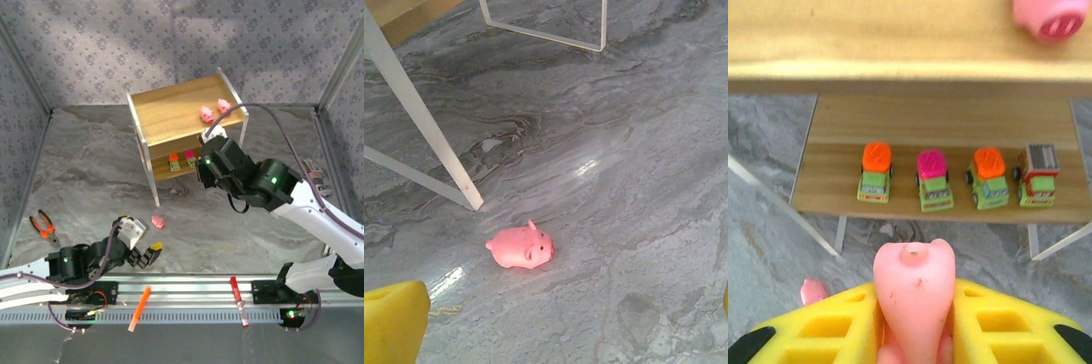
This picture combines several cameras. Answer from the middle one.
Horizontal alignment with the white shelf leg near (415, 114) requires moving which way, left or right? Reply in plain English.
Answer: Compared with the jaws, the white shelf leg near (415, 114) is off to the left.
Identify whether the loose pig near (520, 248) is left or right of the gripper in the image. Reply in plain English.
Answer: Relative to the end effector, the loose pig near (520, 248) falls on the left.
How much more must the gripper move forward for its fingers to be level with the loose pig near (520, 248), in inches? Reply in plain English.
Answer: The loose pig near (520, 248) lies ahead of the gripper tips, along the gripper axis, by 4.3 inches.
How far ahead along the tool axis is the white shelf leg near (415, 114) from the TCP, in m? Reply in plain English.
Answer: Along where the gripper points, the separation between its tips and the white shelf leg near (415, 114) is 0.109 meters.
